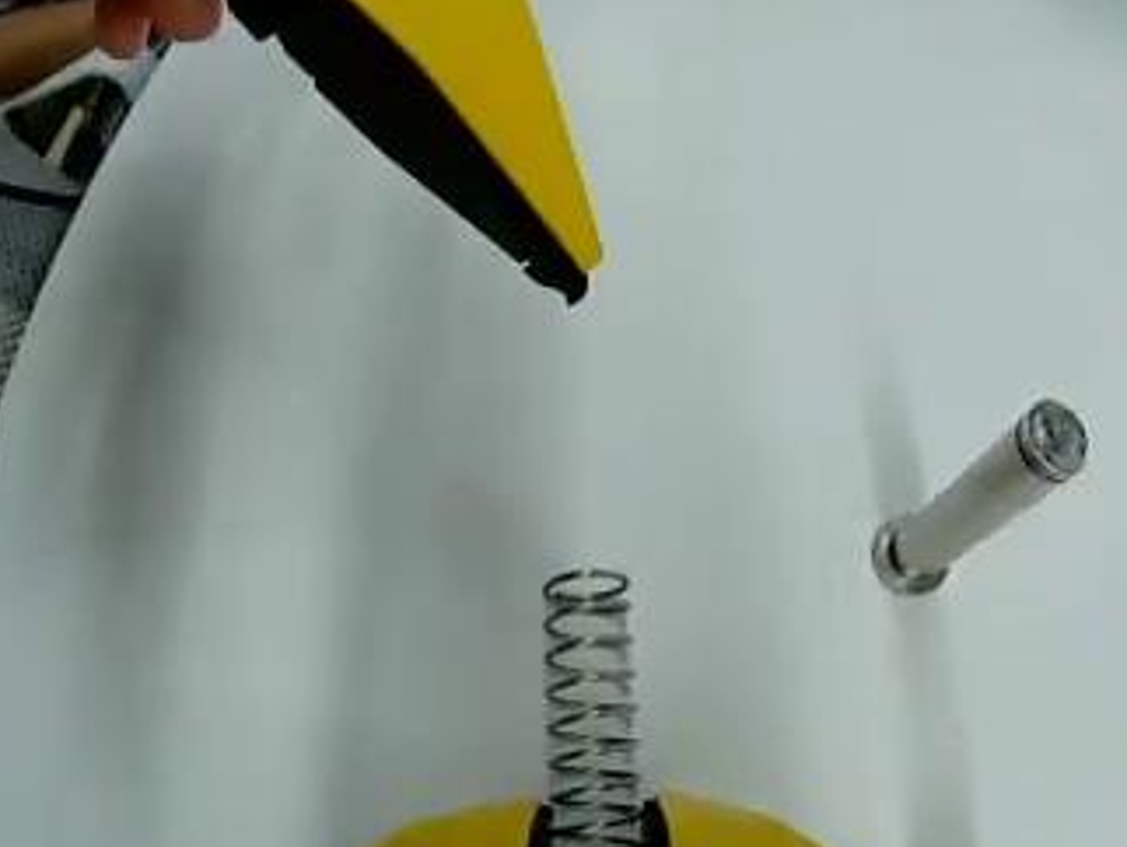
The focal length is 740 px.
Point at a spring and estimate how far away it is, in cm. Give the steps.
Pixel: (589, 684)
Endpoints: (548, 718), (635, 716)
Apparent span = sqrt((635 - 548)**2 + (718 - 716)**2) = 87 px
Physical span ~ 1.6 cm
Depth = focal length * physical span / apparent span = 740 * 1.6 / 87 = 13.6 cm
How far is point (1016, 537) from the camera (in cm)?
14.0
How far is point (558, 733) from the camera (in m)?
0.127
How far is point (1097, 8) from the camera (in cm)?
24.2
